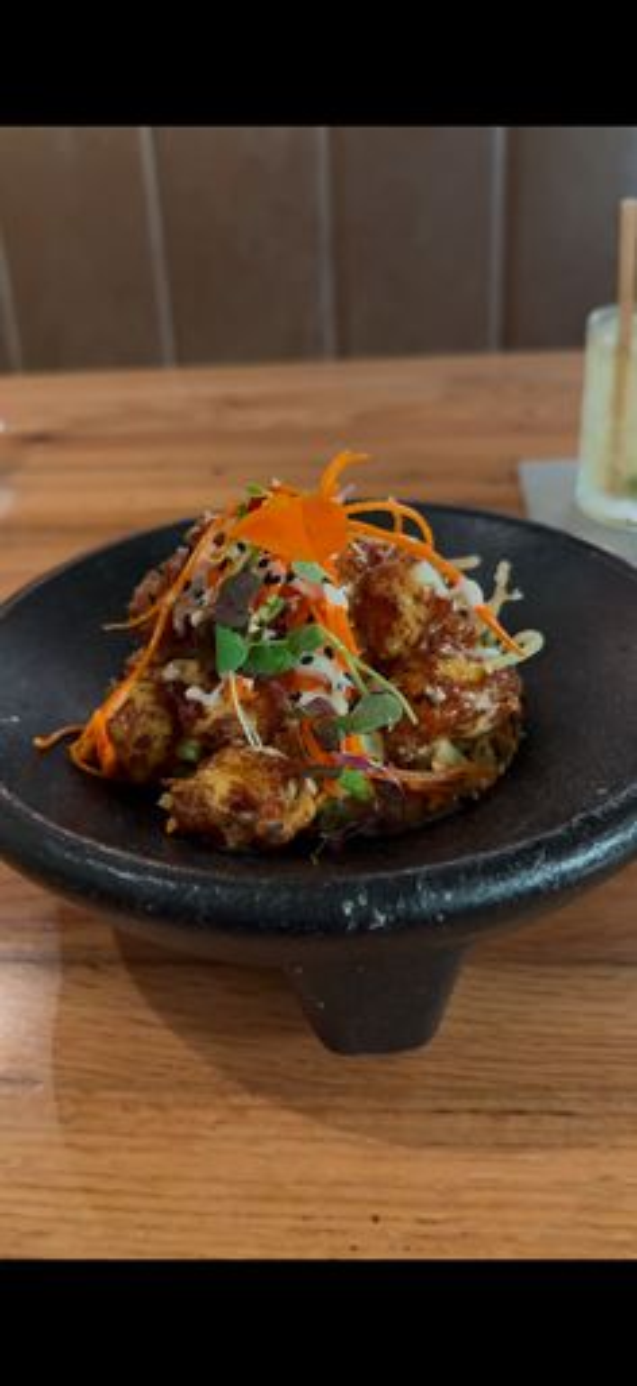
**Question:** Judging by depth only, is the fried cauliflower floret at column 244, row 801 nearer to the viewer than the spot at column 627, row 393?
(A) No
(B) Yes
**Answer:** B

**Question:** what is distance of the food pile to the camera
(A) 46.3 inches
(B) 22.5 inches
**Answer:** B

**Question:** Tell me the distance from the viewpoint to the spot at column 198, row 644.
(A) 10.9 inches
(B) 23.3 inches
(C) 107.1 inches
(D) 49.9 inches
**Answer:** B

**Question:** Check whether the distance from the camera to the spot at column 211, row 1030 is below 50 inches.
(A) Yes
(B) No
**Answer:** A

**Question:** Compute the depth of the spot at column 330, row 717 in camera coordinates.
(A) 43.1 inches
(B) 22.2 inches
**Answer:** B

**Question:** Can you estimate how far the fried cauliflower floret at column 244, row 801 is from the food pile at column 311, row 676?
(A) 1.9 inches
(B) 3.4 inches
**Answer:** A

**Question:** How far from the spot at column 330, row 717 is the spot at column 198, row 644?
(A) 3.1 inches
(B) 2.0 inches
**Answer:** B

